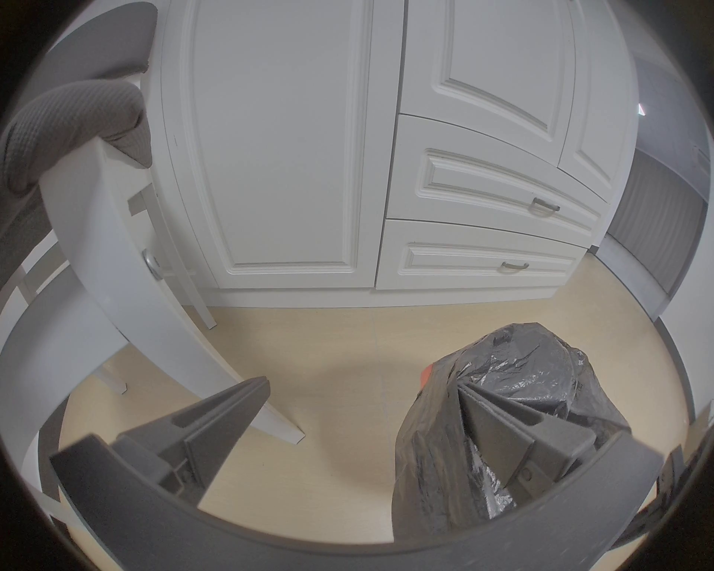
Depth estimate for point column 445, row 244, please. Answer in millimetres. Close to 399 millimetres.
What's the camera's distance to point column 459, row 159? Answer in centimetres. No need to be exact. 28 centimetres or so.
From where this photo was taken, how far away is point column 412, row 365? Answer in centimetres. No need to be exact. Maybe 41 centimetres.
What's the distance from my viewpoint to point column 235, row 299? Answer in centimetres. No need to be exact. 48 centimetres.
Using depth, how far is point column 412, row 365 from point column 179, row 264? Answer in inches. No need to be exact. That's roughly 22 inches.
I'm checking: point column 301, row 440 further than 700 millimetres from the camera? no
